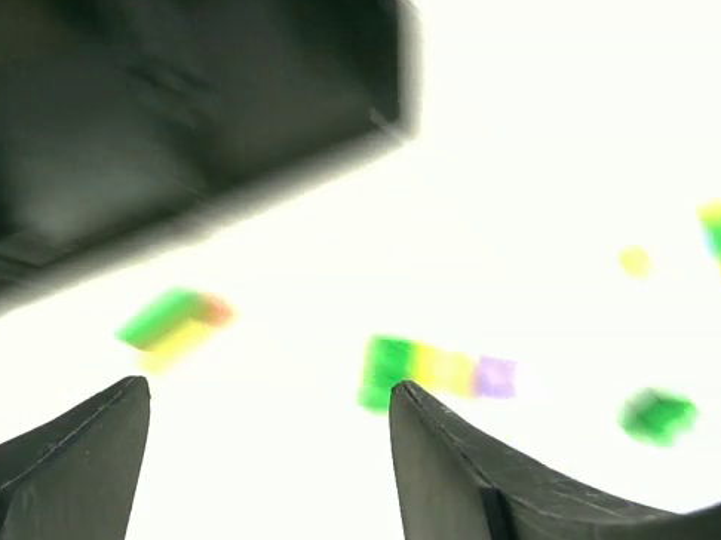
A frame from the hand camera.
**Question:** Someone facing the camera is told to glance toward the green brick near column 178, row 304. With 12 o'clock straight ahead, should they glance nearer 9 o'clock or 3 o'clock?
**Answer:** 3 o'clock

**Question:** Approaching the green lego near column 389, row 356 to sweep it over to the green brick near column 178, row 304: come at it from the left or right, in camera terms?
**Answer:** Right

